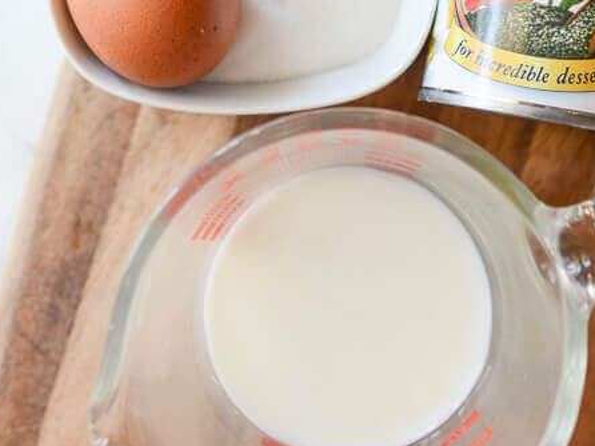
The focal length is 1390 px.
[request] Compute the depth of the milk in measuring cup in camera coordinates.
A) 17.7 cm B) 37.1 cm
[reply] B)
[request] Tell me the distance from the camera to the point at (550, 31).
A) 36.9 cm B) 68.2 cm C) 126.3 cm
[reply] A)
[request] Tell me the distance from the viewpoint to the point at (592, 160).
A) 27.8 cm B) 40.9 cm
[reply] B)
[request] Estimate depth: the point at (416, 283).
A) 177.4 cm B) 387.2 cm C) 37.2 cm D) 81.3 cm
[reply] C)
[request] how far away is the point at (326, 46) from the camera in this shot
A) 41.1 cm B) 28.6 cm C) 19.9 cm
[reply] A)
